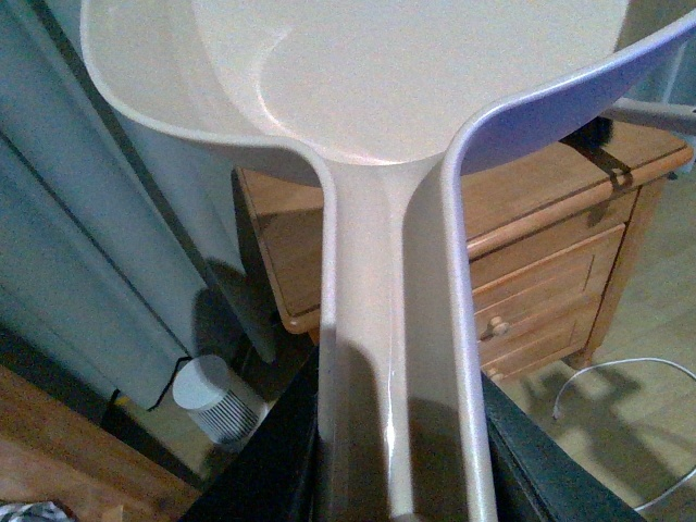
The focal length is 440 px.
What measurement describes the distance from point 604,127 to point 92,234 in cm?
73.9

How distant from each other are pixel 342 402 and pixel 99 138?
69.9cm

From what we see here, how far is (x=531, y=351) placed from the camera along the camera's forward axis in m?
0.701

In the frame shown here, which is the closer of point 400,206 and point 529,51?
point 400,206

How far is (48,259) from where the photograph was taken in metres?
0.688

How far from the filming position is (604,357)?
843mm

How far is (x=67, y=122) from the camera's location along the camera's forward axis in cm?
59.1

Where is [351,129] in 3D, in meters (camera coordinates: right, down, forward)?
(0.002, -0.057, 0.182)

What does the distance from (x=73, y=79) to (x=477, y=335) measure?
0.660 metres

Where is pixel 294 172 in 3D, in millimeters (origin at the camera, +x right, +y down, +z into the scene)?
(-14, -25, 116)

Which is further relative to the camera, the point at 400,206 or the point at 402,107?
the point at 402,107

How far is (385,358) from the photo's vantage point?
0.311 ft

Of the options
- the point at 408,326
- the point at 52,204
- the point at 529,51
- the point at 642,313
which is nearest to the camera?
the point at 408,326

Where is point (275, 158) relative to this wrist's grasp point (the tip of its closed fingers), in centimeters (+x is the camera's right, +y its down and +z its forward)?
(-2.7, -4.8, 0.6)

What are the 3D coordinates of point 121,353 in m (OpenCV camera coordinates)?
(-0.440, 0.170, 0.839)

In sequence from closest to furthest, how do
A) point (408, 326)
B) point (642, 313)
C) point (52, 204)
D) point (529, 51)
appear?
1. point (408, 326)
2. point (529, 51)
3. point (52, 204)
4. point (642, 313)

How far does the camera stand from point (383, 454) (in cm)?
8.6

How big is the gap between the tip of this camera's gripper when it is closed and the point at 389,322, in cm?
0.9

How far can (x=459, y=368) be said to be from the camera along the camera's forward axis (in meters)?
0.074

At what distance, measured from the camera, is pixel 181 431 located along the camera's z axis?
3.079ft

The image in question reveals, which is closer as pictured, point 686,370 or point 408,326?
point 408,326

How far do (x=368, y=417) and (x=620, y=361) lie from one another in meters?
0.924

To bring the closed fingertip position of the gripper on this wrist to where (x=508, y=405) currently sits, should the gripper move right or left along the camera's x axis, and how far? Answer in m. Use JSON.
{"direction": "right", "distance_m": 0.022}

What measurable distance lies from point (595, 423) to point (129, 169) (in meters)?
0.906

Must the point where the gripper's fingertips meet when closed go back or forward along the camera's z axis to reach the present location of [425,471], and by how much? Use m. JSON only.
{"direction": "back", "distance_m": 0.022}

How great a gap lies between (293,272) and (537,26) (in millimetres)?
353

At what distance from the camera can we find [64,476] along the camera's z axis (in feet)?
1.266
